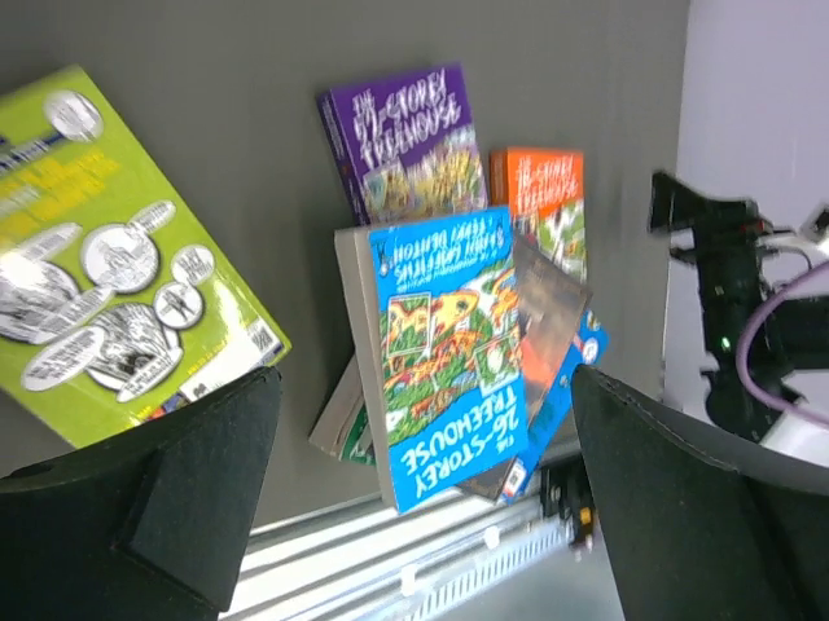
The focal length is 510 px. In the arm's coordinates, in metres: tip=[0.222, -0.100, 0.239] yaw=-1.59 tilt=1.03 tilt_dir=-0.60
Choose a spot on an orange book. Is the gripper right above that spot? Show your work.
Orange book: pixel (539, 181)
Spot straight below the gripper: (199, 326)
Gap right in the image: about 0.342 m
Gap up in the image: about 0.125 m
Image right, in the arm's axes = (cos(yaw), sin(yaw)) = (cos(-1.59), sin(-1.59)) = (-0.019, -1.000)
Image up, in the arm's axes = (-sin(yaw), cos(yaw)) = (1.000, -0.019)
Move = gap right * image right + gap up * image up = 0.342 * (-0.019, -1.000) + 0.125 * (1.000, -0.019) = (0.119, -0.344) m
Target = tip + move = (0.222, -0.100) + (0.119, -0.344) = (0.341, -0.444) m
Distance to move = sqrt(0.119^2 + (-0.344)^2) = 0.364 m
Lined up (within 0.02 m)? 0.364 >= 0.02, so no
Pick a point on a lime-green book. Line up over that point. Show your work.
Lime-green book: pixel (131, 317)
Spot straight below the gripper: (199, 326)
Gap right in the image: about -0.036 m
Gap up in the image: about 0.007 m
Image right, in the arm's axes = (cos(yaw), sin(yaw)) = (cos(-1.59), sin(-1.59)) = (-0.019, -1.000)
Image up, in the arm's axes = (-sin(yaw), cos(yaw)) = (1.000, -0.019)
Move = gap right * image right + gap up * image up = -0.036 * (-0.019, -1.000) + 0.007 * (1.000, -0.019) = (0.008, 0.036) m
Target = tip + move = (0.222, -0.100) + (0.008, 0.036) = (0.230, -0.064) m
Distance to move = sqrt(0.008^2 + 0.036^2) = 0.037 m
Lined up before the move (within 0.02 m)? 0.037 >= 0.02, so no
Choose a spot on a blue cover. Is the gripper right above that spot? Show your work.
Blue cover: pixel (454, 381)
Spot straight below the gripper: (199, 326)
Gap right in the image: about 0.155 m
Gap up in the image: about -0.046 m
Image right, in the arm's axes = (cos(yaw), sin(yaw)) = (cos(-1.59), sin(-1.59)) = (-0.019, -1.000)
Image up, in the arm's axes = (-sin(yaw), cos(yaw)) = (1.000, -0.019)
Move = gap right * image right + gap up * image up = 0.155 * (-0.019, -1.000) + (-0.046) * (1.000, -0.019) = (-0.049, -0.154) m
Target = tip + move = (0.222, -0.100) + (-0.049, -0.154) = (0.173, -0.254) m
Distance to move = sqrt((-0.049)^2 + (-0.154)^2) = 0.162 m
Lined up (within 0.02 m)? 0.162 >= 0.02, so no
